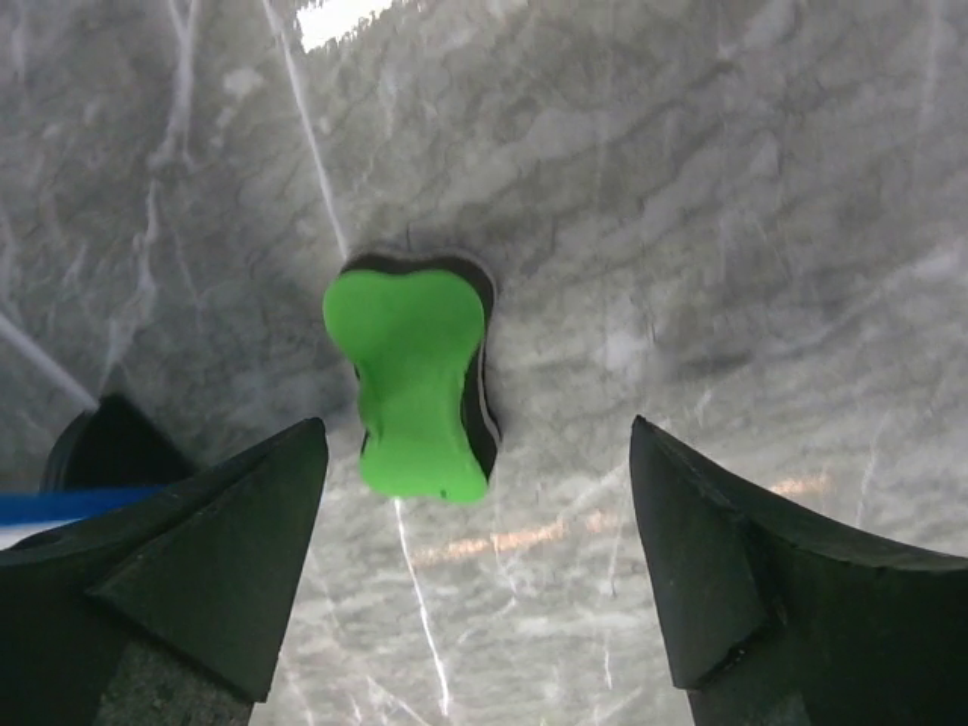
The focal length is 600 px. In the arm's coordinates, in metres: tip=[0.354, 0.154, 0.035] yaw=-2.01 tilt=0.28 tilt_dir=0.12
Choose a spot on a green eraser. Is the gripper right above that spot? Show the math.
Green eraser: at (409, 318)
Spot straight below the gripper: (479, 419)
Offset right in the picture ~ -0.015 m
Offset up in the picture ~ 0.032 m
Picture right, in the arm's axes = (cos(yaw), sin(yaw)) = (cos(-2.01), sin(-2.01)) = (-0.425, -0.905)
Picture up, in the arm's axes = (-sin(yaw), cos(yaw)) = (0.905, -0.425)
Move = offset right * picture right + offset up * picture up = -0.015 * (-0.425, -0.905) + 0.032 * (0.905, -0.425) = (0.035, 0.000) m
Target = tip + move = (0.354, 0.154) + (0.035, 0.000) = (0.389, 0.154) m
Distance to move = sqrt(0.035**2 + 0.000**2) = 0.035 m
Lined up (within 0.02 m)? 0.035 >= 0.02, so no
